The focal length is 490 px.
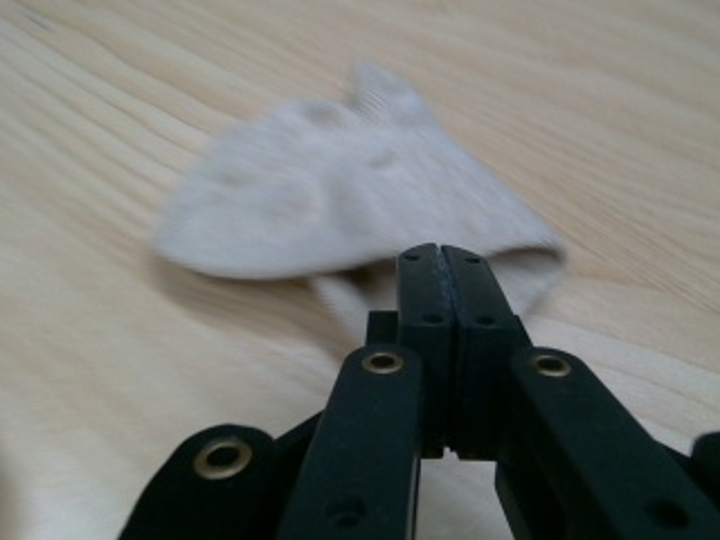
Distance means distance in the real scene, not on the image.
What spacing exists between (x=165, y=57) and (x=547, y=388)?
0.192 metres

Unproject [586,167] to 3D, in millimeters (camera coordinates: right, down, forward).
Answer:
(85, -38, 176)

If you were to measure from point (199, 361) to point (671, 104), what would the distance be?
0.209m

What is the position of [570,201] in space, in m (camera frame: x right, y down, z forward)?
(0.075, -0.024, 0.167)

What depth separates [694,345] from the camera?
0.141 m

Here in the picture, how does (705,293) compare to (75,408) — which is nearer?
(75,408)

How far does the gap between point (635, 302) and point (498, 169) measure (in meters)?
0.065

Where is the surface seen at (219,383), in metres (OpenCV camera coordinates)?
(-0.036, 0.030, 0.130)

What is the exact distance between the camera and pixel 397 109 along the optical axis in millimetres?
158

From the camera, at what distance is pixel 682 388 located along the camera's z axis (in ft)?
0.439

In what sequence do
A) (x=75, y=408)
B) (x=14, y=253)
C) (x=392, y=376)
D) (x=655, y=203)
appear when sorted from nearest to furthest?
(x=392, y=376) < (x=75, y=408) < (x=14, y=253) < (x=655, y=203)

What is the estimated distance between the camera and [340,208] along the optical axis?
137mm

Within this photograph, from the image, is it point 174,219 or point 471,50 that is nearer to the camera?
point 174,219

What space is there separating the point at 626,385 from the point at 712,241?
70 mm

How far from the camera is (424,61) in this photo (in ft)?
0.663

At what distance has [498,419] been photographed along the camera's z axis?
7.6cm

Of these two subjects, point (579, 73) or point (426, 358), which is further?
point (579, 73)

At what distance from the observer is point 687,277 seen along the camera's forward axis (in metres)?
0.154

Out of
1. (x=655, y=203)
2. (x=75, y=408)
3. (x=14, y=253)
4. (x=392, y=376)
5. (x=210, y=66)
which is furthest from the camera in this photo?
(x=210, y=66)

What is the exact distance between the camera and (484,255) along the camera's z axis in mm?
114

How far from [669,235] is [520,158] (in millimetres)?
58

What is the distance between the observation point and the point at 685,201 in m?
0.171

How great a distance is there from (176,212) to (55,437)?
64mm
